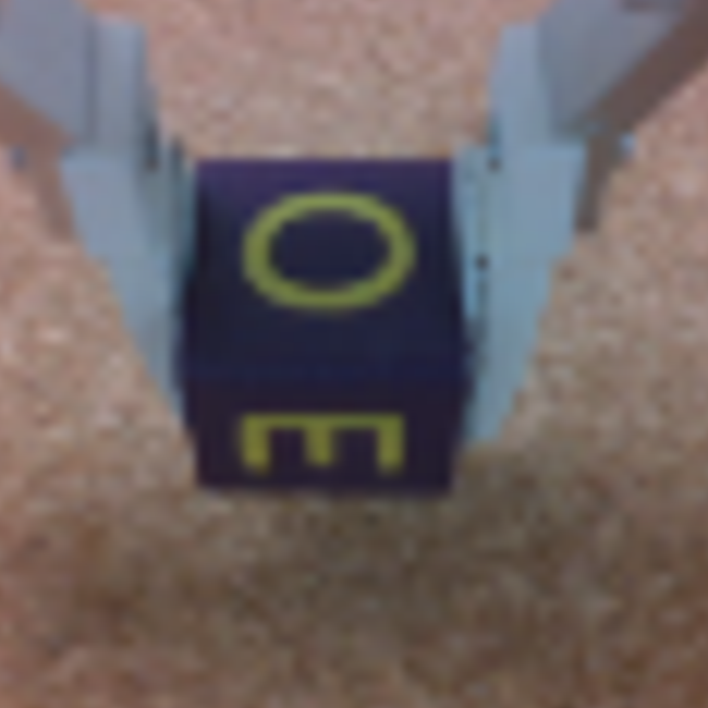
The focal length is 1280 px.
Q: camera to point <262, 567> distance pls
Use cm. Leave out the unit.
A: 21.4
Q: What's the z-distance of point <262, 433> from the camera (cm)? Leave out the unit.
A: 17.1
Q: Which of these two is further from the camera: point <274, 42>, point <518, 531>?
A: point <274, 42>
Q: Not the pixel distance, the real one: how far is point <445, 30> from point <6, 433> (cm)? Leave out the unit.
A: 13.9
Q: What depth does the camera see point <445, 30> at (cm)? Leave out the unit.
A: 29.9
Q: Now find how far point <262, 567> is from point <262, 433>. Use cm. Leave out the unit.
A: 5.0
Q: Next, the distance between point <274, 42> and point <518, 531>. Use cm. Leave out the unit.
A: 14.0
